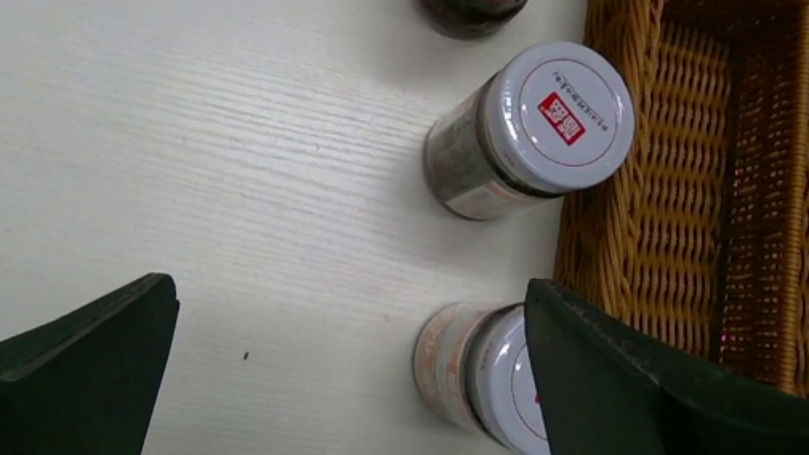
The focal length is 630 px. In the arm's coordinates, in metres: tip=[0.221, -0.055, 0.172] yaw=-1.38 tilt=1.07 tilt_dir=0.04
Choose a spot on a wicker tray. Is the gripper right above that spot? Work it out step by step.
Wicker tray: pixel (739, 239)
Spot straight below the gripper: (269, 309)
Gap right in the picture: about 0.254 m
Gap up in the picture: about 0.041 m
Picture right, in the arm's axes = (cos(yaw), sin(yaw)) = (cos(-1.38), sin(-1.38)) = (0.190, -0.982)
Picture up, in the arm's axes = (-sin(yaw), cos(yaw)) = (0.982, 0.190)
Move = gap right * picture right + gap up * picture up = 0.254 * (0.190, -0.982) + 0.041 * (0.982, 0.190) = (0.089, -0.242) m
Target = tip + move = (0.221, -0.055) + (0.089, -0.242) = (0.310, -0.297) m
Length of the move = sqrt(0.089^2 + (-0.242)^2) = 0.258 m
Lined up (within 0.02 m)? 0.258 >= 0.02, so no
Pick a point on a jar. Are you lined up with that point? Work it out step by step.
Jar: pixel (543, 133)
Spot straight below the gripper: (269, 309)
Gap right in the picture: about 0.093 m
Gap up in the picture: about 0.067 m
Picture right, in the arm's axes = (cos(yaw), sin(yaw)) = (cos(-1.38), sin(-1.38)) = (0.190, -0.982)
Picture up, in the arm's axes = (-sin(yaw), cos(yaw)) = (0.982, 0.190)
Move = gap right * picture right + gap up * picture up = 0.093 * (0.190, -0.982) + 0.067 * (0.982, 0.190) = (0.083, -0.079) m
Target = tip + move = (0.221, -0.055) + (0.083, -0.079) = (0.304, -0.134) m
Length of the move = sqrt(0.083^2 + (-0.079)^2) = 0.115 m
Lined up (within 0.02 m)? 0.115 >= 0.02, so no
